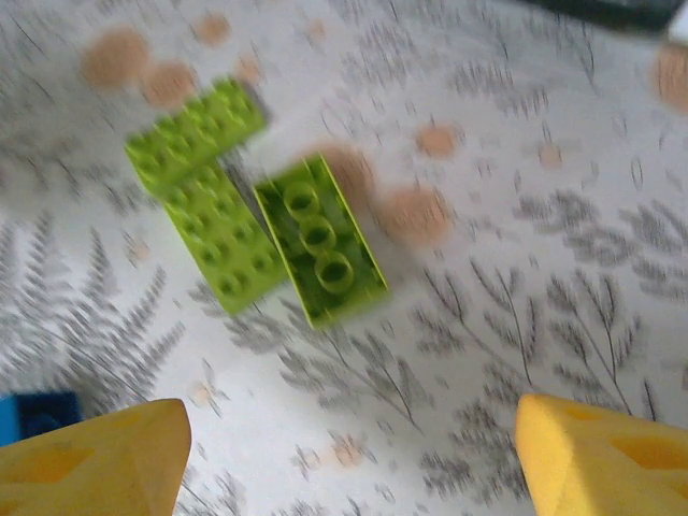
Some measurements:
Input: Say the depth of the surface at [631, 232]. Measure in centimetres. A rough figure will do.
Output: 17
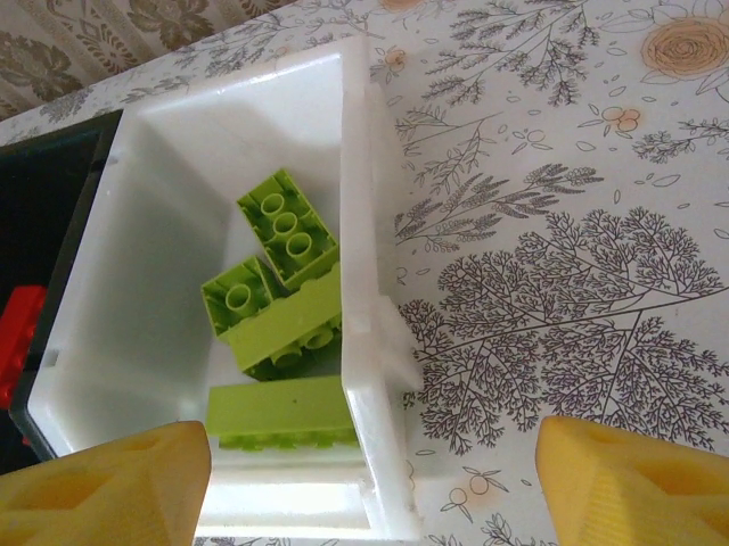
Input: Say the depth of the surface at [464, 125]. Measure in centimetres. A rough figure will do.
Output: 24
